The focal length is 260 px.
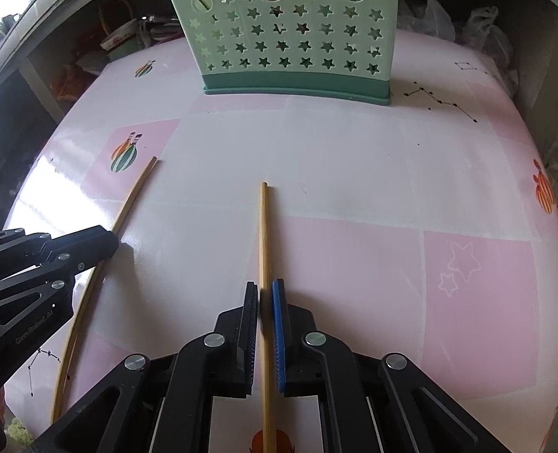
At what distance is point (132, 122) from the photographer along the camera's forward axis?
0.23m

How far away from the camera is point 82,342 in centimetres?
12.1

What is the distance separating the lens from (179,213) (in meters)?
0.16

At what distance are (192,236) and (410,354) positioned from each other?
0.454 ft

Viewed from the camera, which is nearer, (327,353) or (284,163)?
(327,353)

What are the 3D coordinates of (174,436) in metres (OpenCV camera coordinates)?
(-0.022, 0.046, 0.038)

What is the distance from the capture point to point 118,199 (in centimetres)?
17.7

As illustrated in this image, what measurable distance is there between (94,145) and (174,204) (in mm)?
170

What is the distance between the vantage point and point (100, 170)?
20.1cm

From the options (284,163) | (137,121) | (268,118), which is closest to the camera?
(284,163)

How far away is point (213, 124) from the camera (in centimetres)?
20.2

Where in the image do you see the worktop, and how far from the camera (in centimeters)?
[344, 170], 16.0 centimeters

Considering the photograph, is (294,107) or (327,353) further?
(294,107)

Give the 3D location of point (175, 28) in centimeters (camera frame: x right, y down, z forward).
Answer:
(-22.3, -44.2, 41.0)

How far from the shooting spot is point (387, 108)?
0.615 ft

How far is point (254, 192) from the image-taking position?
0.16 metres

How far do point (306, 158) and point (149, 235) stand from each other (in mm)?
117

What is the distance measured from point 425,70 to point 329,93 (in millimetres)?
138
